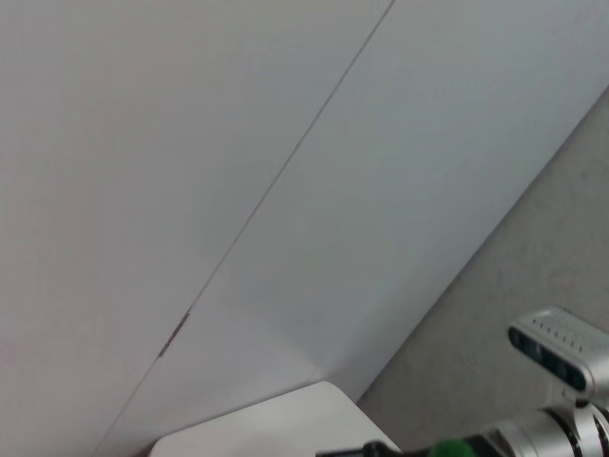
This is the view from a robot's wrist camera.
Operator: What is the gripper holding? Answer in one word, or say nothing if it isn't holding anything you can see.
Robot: Nothing
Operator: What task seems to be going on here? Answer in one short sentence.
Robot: No clear task is visible; the view is mostly of plain pale panels and part of some robot equipment.
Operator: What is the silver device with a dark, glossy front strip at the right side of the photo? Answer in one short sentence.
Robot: It looks like a depth camera mounted on a robot arm.
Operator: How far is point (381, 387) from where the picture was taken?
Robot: Approx. 1.218 m.
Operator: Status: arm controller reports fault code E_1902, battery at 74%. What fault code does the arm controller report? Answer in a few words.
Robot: Fault code E_1902
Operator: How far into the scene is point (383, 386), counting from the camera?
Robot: Approx. 1.215 m.
